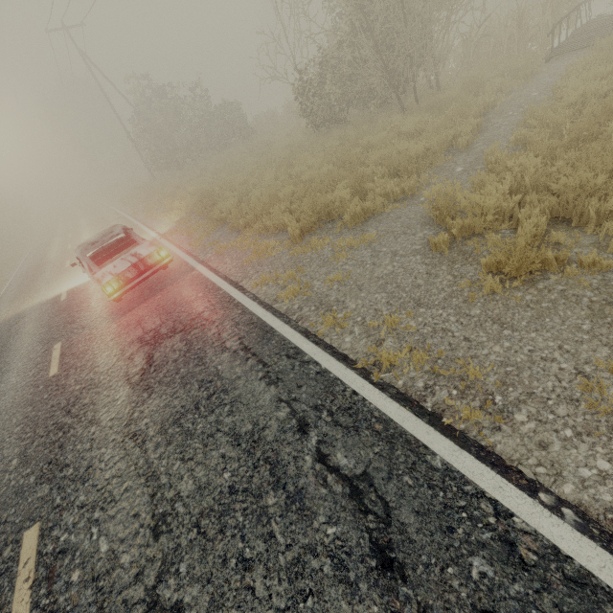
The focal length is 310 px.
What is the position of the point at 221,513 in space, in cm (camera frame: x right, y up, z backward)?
(-76, -187, -276)

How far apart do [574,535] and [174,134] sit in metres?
30.0

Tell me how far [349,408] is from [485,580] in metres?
1.57

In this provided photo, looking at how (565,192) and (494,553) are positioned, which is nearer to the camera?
(494,553)

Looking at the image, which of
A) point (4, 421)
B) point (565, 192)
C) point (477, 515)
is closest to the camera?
point (477, 515)

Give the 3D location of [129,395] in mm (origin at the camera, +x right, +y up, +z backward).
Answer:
(-2662, -1335, -4617)

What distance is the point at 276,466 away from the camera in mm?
2932

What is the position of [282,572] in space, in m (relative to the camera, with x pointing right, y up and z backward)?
(-0.18, -1.97, -2.28)

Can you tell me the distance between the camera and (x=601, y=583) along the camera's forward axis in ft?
5.72

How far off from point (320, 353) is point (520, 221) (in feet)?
11.3

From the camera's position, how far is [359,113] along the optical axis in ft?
51.3

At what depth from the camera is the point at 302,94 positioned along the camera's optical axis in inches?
537

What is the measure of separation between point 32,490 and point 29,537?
711 millimetres

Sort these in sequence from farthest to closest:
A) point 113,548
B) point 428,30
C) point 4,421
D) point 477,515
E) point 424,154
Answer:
point 428,30 → point 424,154 → point 4,421 → point 113,548 → point 477,515

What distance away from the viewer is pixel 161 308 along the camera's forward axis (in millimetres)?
6645

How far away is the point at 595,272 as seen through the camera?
11.4 feet

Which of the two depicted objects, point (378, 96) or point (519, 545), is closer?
point (519, 545)

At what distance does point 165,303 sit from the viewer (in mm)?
6812

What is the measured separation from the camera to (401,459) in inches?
103

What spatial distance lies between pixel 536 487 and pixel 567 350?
4.73 feet

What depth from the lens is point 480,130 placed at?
343 inches

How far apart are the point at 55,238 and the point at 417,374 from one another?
29661 mm
